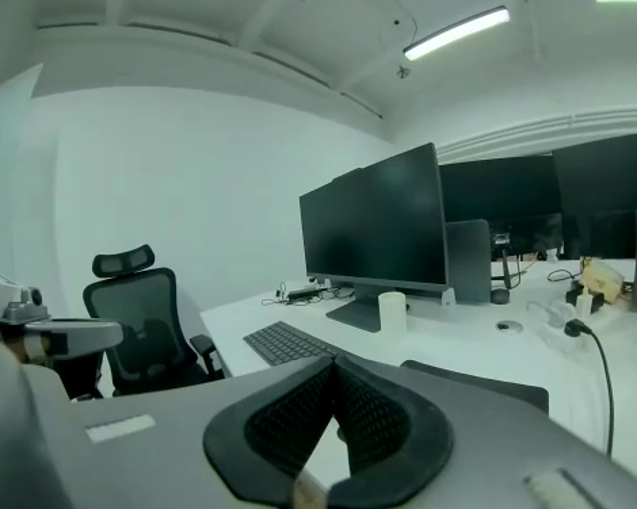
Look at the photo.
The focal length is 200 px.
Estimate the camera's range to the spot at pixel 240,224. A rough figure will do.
Roughly 1.7 m
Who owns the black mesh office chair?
Can't tell from the photo.
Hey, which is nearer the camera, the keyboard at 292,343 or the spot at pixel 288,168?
The keyboard at 292,343
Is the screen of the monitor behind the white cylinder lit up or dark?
The screen is dark.
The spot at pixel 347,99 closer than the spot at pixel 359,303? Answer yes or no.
No
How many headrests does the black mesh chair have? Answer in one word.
One
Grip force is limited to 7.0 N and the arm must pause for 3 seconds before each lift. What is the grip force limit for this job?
7.0 N
